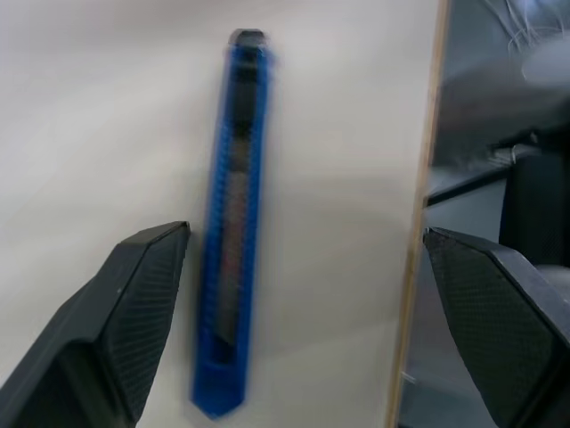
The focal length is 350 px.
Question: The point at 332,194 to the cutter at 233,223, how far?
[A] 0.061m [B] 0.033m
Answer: B

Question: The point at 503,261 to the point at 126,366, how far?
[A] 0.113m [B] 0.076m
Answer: B

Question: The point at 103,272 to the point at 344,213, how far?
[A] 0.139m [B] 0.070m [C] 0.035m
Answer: B

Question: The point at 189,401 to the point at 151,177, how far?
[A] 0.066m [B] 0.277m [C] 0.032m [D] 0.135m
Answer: A

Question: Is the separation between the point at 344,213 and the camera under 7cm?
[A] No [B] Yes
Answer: A

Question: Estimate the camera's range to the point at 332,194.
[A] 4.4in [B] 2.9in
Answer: A

